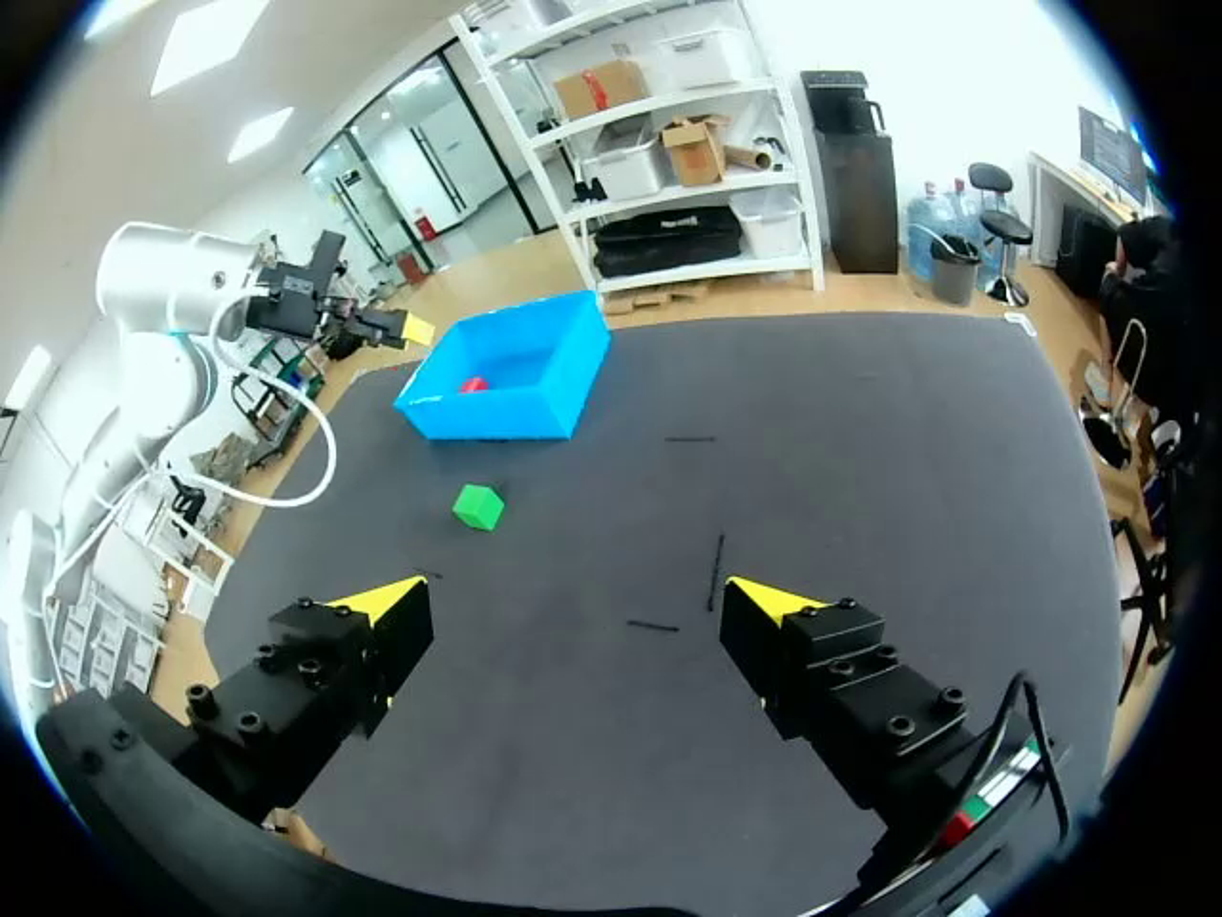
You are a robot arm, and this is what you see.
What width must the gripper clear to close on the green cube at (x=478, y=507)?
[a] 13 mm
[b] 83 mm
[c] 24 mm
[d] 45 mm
d
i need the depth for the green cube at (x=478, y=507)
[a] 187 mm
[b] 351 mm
b
